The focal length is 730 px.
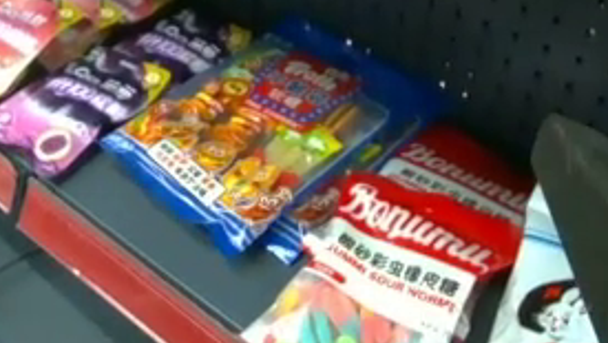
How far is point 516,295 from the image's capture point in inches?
18.84

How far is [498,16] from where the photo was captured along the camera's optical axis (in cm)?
58.7

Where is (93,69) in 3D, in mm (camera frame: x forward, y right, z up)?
(669, -197, 96)

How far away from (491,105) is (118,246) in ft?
1.07

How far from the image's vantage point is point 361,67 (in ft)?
2.14

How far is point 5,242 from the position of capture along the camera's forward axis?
101.2cm

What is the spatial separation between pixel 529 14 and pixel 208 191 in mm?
271

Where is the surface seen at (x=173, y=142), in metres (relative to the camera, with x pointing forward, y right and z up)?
(0.567, -0.102, 0.023)

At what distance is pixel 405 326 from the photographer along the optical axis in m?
0.47

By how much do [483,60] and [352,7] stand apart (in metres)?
0.13

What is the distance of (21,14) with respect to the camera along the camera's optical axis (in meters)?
0.68

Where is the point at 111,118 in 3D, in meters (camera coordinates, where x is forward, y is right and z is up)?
(0.617, -0.166, 0.046)

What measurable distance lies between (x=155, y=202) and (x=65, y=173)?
3.29 inches

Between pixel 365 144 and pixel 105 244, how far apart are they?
0.22 m

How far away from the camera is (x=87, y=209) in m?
0.56

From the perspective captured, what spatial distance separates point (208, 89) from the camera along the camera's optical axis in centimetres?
61.8

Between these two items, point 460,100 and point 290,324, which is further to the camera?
point 460,100

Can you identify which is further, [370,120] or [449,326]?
[370,120]

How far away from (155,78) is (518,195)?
31.9cm

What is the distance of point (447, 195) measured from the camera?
533mm

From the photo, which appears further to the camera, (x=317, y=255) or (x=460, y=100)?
(x=460, y=100)
